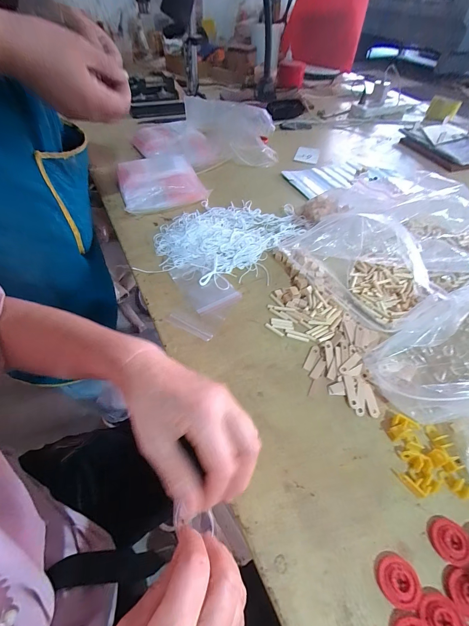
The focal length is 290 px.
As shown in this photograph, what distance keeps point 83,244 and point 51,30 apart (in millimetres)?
276

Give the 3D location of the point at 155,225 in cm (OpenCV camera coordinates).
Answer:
(-14.9, -16.6, 55.5)

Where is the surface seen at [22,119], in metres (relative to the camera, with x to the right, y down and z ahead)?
(-0.251, -0.229, 0.345)

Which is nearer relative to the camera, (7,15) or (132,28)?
(7,15)

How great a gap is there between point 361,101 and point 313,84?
13.42 inches

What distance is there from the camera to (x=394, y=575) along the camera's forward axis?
0.796 ft

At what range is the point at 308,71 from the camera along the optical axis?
4.003 ft

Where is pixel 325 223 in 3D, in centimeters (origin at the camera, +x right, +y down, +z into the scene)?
(15.3, -15.0, 49.2)

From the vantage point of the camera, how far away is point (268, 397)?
0.344 metres

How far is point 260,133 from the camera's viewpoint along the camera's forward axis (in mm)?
742

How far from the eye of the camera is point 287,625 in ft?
0.744

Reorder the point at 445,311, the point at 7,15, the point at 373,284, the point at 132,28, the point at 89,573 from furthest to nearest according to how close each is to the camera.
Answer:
the point at 132,28 → the point at 373,284 → the point at 445,311 → the point at 89,573 → the point at 7,15

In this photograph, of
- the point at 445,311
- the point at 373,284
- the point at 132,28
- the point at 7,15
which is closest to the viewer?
the point at 7,15

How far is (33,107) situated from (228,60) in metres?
1.237

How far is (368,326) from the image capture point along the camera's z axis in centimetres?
40.3

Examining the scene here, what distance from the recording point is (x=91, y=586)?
30.9cm

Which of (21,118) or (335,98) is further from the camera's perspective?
(335,98)

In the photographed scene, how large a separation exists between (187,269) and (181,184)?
0.775ft

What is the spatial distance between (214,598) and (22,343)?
280 millimetres

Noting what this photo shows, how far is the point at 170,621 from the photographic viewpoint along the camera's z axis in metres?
0.164

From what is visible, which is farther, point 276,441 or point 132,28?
point 132,28

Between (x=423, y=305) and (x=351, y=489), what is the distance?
9.92 inches

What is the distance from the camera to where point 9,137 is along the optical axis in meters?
0.342
